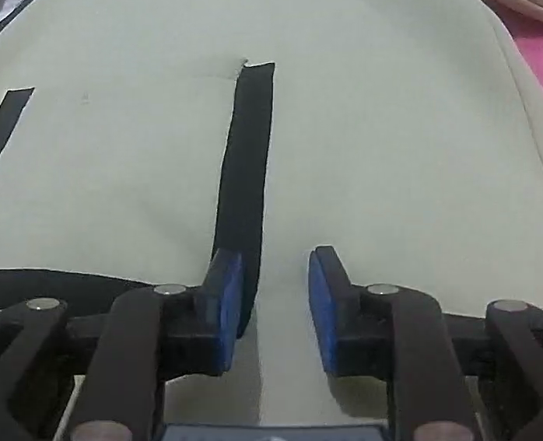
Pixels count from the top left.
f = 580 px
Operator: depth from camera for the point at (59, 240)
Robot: 0.154 m
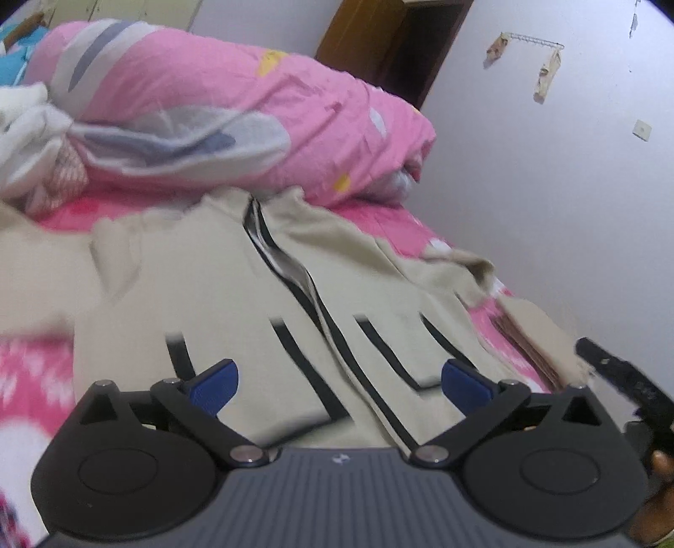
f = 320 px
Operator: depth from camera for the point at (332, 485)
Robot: 0.053 m
